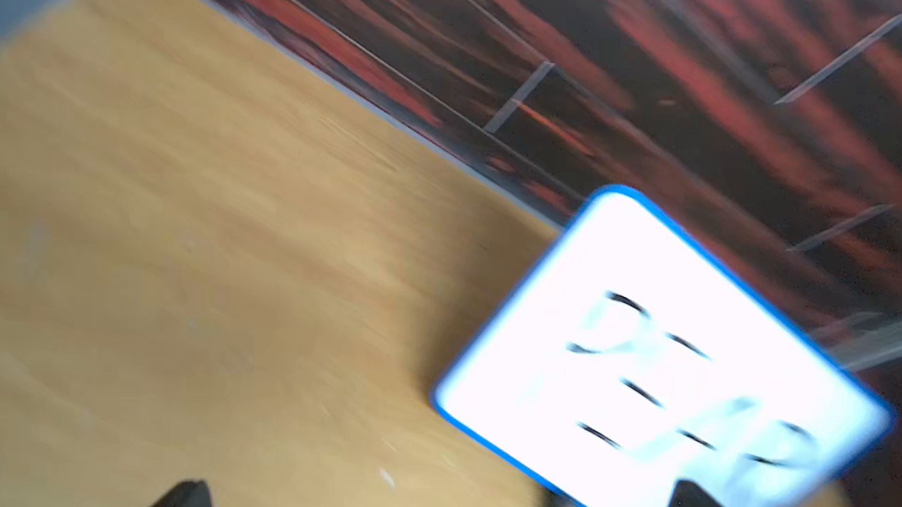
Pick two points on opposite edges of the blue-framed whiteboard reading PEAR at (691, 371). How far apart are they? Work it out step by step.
Real size: about 20.1 cm
Edges: (580, 506), (755, 294)
Apparent size = sqrt((755 - 580)^2 + (506 - 294)^2) = 275 px
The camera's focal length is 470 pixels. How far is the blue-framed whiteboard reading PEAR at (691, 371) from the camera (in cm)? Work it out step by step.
Distance = focal length * real size / apparent size = 470 * 20.1 / 275 = 34.4 cm
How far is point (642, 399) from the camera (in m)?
0.350
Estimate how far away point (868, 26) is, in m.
0.444
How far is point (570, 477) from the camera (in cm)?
36.9
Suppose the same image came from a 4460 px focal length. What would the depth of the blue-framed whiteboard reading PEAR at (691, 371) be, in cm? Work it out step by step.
Distance = focal length * real size / apparent size = 4460 * 20.1 / 275 = 326.0 cm
